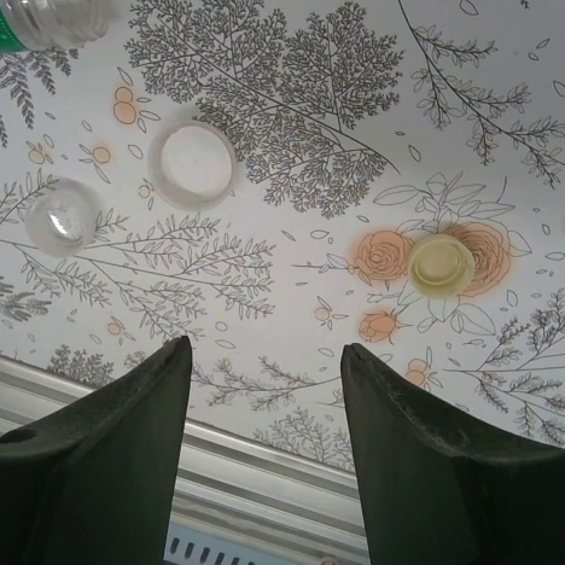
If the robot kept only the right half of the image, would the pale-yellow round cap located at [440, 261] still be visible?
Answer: yes
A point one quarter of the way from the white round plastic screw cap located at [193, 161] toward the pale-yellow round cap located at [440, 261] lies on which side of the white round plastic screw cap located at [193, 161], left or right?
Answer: right
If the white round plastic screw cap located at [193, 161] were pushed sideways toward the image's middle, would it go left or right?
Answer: right
